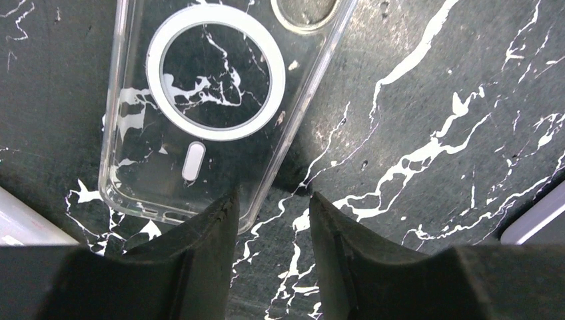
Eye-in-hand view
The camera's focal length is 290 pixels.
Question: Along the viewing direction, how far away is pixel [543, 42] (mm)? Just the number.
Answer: 121

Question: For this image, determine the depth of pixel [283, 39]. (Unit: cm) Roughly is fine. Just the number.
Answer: 11

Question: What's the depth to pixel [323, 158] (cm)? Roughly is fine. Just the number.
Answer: 14

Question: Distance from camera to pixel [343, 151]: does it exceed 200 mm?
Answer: no

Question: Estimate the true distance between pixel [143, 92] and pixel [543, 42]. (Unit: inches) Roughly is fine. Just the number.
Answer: 7

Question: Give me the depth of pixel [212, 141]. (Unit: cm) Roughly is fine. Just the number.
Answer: 13

